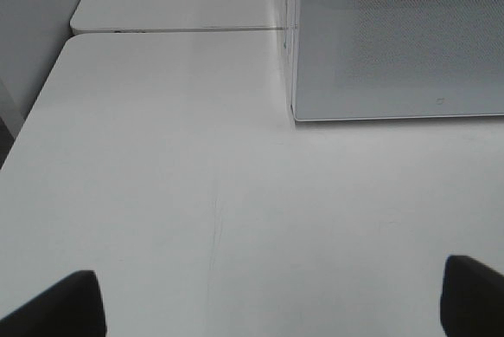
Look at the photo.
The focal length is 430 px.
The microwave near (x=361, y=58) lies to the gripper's right.
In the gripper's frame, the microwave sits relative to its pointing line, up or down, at 39 millimetres up.
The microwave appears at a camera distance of 480 millimetres.
